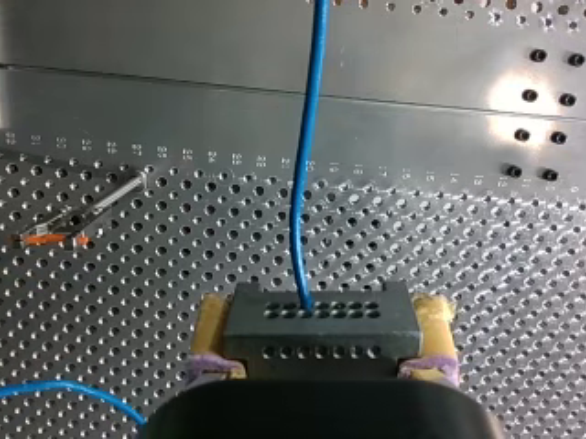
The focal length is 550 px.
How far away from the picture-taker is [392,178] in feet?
1.49

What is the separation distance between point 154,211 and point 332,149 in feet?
0.51

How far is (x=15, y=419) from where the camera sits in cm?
52.7

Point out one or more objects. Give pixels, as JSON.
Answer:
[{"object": "dark connector", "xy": [321, 328]}]

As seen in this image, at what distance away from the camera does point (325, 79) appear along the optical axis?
0.43m

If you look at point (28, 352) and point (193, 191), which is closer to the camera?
point (193, 191)

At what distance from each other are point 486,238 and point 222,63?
26.0 cm

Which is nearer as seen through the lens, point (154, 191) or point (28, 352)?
point (154, 191)

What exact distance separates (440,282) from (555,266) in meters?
0.10

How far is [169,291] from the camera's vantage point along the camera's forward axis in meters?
0.49

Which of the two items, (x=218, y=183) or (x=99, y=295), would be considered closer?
(x=218, y=183)

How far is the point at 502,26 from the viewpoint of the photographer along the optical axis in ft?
1.37

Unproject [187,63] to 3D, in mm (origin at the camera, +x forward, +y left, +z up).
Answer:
(433, 81, 120)

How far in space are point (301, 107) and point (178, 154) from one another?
10.7cm

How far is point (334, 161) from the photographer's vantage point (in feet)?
1.48

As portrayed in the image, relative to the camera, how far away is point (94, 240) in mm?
475

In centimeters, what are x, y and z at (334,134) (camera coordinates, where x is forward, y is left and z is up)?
(44.4, -3.3, 6.8)

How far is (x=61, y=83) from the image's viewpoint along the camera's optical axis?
440mm
